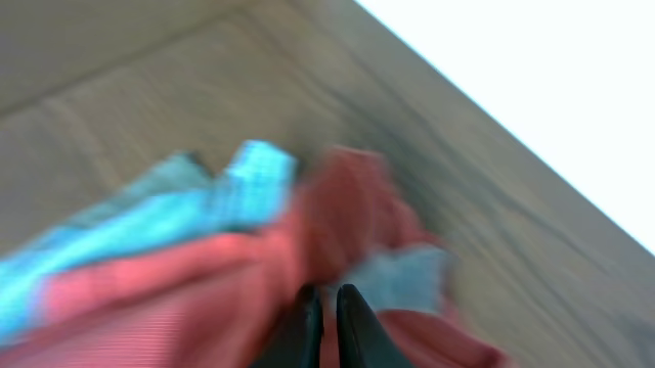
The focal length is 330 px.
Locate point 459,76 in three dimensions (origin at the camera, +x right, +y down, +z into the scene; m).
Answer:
(0.152, -0.128, 0.390)

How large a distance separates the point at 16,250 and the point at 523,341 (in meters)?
0.403

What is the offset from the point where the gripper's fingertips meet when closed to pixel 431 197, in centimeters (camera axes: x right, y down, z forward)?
(10.2, -2.0, 23.6)

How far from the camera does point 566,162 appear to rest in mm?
354

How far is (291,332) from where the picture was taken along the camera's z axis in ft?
0.214

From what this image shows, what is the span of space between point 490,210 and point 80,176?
37.2 centimetres

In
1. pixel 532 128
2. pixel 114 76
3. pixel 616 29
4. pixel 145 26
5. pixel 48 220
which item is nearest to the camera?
pixel 48 220

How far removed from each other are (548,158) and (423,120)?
14.6 centimetres

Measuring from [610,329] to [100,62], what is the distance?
540 millimetres

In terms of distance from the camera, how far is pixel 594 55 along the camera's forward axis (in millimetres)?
285

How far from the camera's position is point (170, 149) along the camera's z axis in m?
0.284

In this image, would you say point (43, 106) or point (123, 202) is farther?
point (43, 106)

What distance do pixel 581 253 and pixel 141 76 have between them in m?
0.471

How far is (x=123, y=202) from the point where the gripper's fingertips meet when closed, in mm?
221

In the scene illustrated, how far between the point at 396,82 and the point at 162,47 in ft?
0.827

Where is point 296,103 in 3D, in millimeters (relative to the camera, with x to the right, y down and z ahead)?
(-34, -82, 340)

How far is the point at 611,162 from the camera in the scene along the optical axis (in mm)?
323

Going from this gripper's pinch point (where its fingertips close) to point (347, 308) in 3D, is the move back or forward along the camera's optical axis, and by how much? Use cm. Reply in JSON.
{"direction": "back", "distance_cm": 1.9}

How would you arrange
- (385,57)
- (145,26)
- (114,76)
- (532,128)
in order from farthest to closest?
(385,57)
(532,128)
(145,26)
(114,76)

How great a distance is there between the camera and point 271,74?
13.70 inches

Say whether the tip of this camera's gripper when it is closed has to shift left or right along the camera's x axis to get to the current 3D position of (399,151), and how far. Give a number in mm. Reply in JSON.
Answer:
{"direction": "right", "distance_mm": 74}

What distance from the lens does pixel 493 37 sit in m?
0.335

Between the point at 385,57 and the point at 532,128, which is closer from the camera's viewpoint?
the point at 532,128

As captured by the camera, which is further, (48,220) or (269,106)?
(269,106)

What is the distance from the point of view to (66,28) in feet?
1.030

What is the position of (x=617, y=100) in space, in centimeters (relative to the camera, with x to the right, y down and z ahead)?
(25.5, -7.4, 29.1)

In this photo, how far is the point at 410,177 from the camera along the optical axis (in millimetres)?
336
